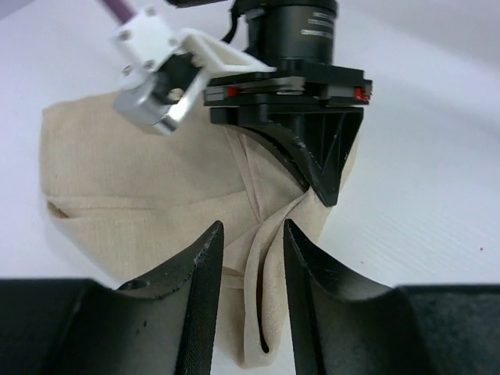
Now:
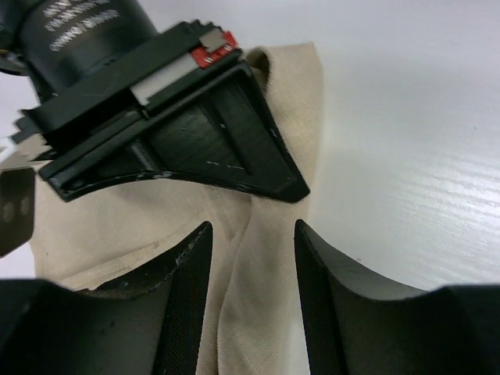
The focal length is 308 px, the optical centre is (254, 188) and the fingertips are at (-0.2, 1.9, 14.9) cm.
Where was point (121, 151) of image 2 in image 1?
[288, 115]
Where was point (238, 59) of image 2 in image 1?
[363, 107]
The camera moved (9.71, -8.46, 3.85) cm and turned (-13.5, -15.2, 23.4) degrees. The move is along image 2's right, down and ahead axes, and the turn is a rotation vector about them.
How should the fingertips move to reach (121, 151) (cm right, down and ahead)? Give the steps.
In image 1: (288, 115)
Lens distortion: small
Corrected for the turn = (288, 115) rotated by (13.5, 15.2, -23.4) degrees = (327, 0)
Disparity in x = 327 − 121 = 206 px
Pixels from centre = 327 − 254 = 73 px
Depth = (focal length × move right − pixels from centre × move ahead) ÷ disparity = (308 × 9.71 − 73 × 3.85) ÷ 206 = (2990.68 − 281.05) ÷ 206 = 2709.63 ÷ 206 = 13.2 cm
Right of the camera = (x − centre x) × depth ÷ focal length = (121 − 254) × 13.2 ÷ 308 = -5.7 cm
Down from the camera = (y − centre y) × depth ÷ focal length = (151 − 188) × 13.2 ÷ 308 = -1.6 cm
From the fingertips = (right, down, depth) − fingertips = (-5.7, -1.6, 13.2) − (-0.2, 1.9, 14.9) = (-5.5, -3.5, -1.7) cm
Between the fingers? no
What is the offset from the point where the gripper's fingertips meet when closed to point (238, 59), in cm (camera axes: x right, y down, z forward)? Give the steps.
In image 1: (363, 107)
Lens distortion: small
Corrected for the turn = (363, 107) rotated by (13.5, 15.2, -23.4) degrees = (414, -62)
Disparity in x = 414 − 238 = 176 px
Pixels from centre = 414 − 254 = 160 px
Depth = (focal length × move right − pixels from centre × move ahead) ÷ disparity = (308 × 9.71 − 160 × 3.85) ÷ 176 = (2990.68 − 616) ÷ 176 = 2374.68 ÷ 176 = 13.5 cm
Right of the camera = (x − centre x) × depth ÷ focal length = (238 − 254) × 13.5 ÷ 308 = -0.7 cm
Down from the camera = (y − centre y) × depth ÷ focal length = (59 − 188) × 13.5 ÷ 308 = -5.7 cm
From the fingertips = (right, down, depth) − fingertips = (-0.7, -5.7, 13.5) − (-0.2, 1.9, 14.9) = (-0.5, -7.6, -1.4) cm
Between the fingers? no
